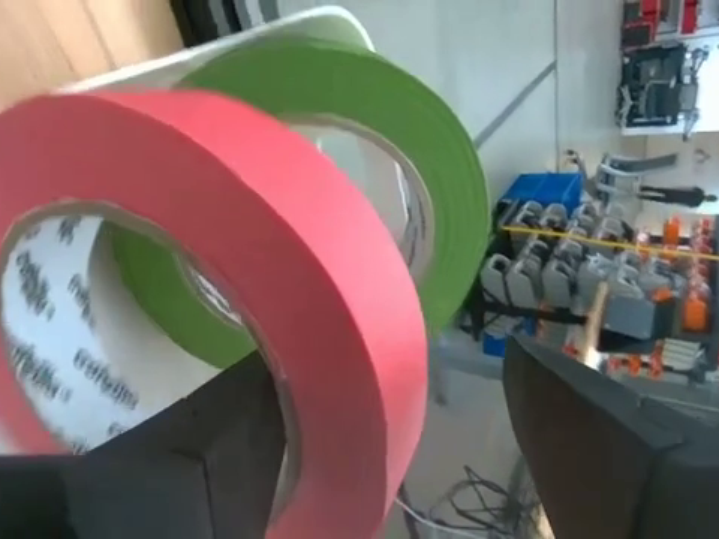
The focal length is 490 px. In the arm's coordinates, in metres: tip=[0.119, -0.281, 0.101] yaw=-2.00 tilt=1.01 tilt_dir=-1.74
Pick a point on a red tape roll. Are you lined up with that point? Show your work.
Red tape roll: pixel (179, 159)
Spot straight below the gripper: (154, 306)
Gap right in the picture ≈ -0.043 m, after correcting for the viewing angle (in raw pixels, the point is right of the landing spot)
Gap up in the picture ≈ 0.041 m
Picture right, in the arm's axes = (cos(yaw), sin(yaw)) = (cos(-2.00), sin(-2.00)) = (-0.416, -0.909)
Picture up, in the arm's axes = (-sin(yaw), cos(yaw)) = (0.909, -0.416)
Move = gap right × picture right + gap up × picture up = -0.043 × (-0.416, -0.909) + 0.041 × (0.909, -0.416) = (0.055, 0.022) m
Goal = tip + move = (0.119, -0.281) + (0.055, 0.022) = (0.174, -0.259) m
Distance to move = √(0.055² + 0.022²) = 0.059 m
Lined up (within 0.02 m)? 0.059 ≥ 0.02, so no
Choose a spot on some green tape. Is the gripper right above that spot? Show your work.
Green tape: pixel (303, 77)
Spot straight below the gripper: (154, 306)
Gap right in the picture ≈ 0.014 m
Gap up in the picture ≈ 0.068 m
Picture right, in the arm's axes = (cos(yaw), sin(yaw)) = (cos(-2.00), sin(-2.00)) = (-0.416, -0.909)
Picture up, in the arm's axes = (-sin(yaw), cos(yaw)) = (0.909, -0.416)
Move = gap right × picture right + gap up × picture up = 0.014 × (-0.416, -0.909) + 0.068 × (0.909, -0.416) = (0.056, -0.041) m
Goal = tip + move = (0.119, -0.281) + (0.056, -0.041) = (0.175, -0.322) m
Distance to move = √(0.056² + (-0.041)²) = 0.069 m
Lined up (within 0.02 m)? 0.069 ≥ 0.02, so no
